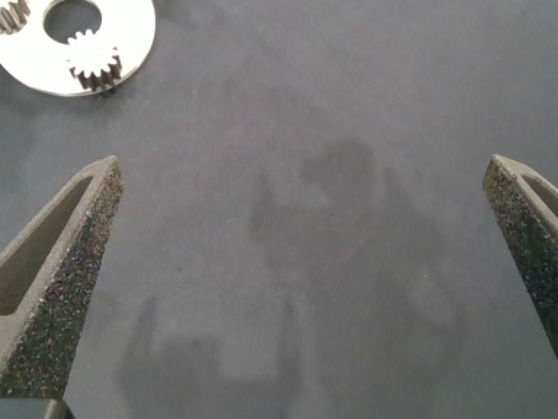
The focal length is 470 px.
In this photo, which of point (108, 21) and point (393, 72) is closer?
point (108, 21)

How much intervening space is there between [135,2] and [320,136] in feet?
0.655

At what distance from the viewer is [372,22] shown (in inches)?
17.55

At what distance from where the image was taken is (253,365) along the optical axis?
35.8cm

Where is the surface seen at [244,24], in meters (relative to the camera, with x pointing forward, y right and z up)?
(0.424, -0.032, 0.170)

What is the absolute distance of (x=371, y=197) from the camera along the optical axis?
404mm

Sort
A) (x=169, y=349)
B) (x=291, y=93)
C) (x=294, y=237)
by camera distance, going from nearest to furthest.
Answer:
(x=169, y=349) < (x=294, y=237) < (x=291, y=93)

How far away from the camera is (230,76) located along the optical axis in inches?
16.11

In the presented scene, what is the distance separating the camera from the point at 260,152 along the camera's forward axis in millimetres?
398

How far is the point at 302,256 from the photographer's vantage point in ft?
1.258

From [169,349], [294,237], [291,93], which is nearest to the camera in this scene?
[169,349]

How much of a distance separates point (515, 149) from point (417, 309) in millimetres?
178

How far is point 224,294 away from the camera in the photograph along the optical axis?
0.367 m

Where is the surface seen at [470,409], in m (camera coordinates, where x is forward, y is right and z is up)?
(0.377, 0.148, -0.155)

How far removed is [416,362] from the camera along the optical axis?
0.379m

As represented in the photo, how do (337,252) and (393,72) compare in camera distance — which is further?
(393,72)

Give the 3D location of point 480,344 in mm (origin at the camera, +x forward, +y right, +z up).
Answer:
(391, 162, -108)

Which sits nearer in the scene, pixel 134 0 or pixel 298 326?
pixel 298 326

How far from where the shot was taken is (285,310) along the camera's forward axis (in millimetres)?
372

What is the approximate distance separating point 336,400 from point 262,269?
0.113 metres

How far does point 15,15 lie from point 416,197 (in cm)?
36.7

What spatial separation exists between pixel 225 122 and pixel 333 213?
0.389 ft

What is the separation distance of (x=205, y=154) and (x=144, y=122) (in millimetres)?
58
